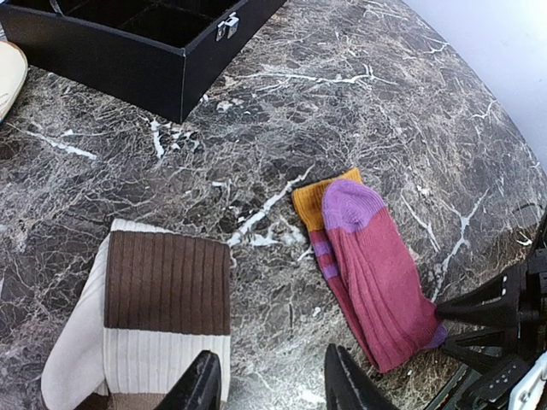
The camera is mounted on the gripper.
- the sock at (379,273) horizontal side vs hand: right
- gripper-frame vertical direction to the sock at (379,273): down
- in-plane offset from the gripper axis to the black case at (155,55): left by 8.0 centimeters, up by 10.9 centimeters
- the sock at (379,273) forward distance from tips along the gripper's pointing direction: 11.4 centimeters
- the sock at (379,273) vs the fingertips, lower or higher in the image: higher
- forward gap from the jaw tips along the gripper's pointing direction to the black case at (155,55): 14.3 centimeters
